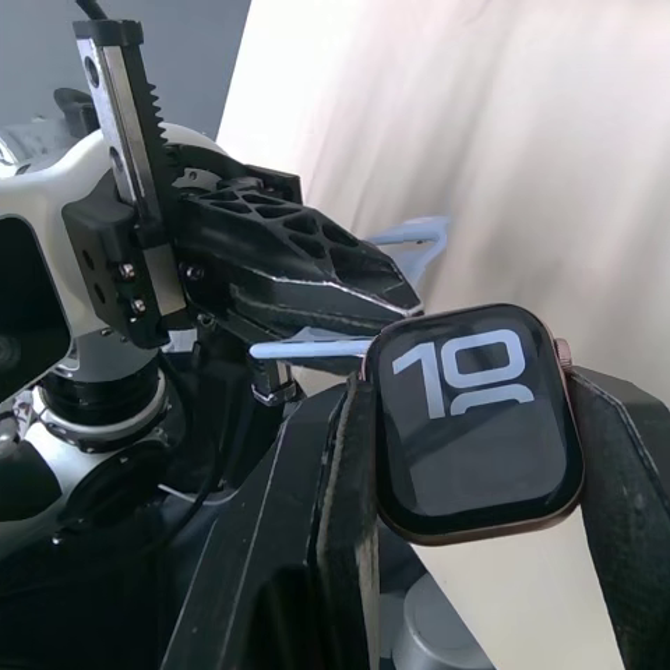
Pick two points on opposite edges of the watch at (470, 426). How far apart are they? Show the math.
Real span: about 3.8 cm
Endpoints: (452, 312), (489, 535)
Span in pixels = sqrt((489 - 452)^2 + (535 - 312)^2) = 226 px
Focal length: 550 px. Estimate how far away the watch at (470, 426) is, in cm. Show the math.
Distance from the camera = focal length * real span / span in pixels = 550 * 3.8 / 226 = 9.2 cm
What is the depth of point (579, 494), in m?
0.084
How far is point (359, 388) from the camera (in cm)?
9.2
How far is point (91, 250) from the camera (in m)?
0.138
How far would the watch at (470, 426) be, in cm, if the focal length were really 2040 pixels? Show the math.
Distance from the camera = focal length * real span / span in pixels = 2040 * 3.8 / 226 = 34.3 cm
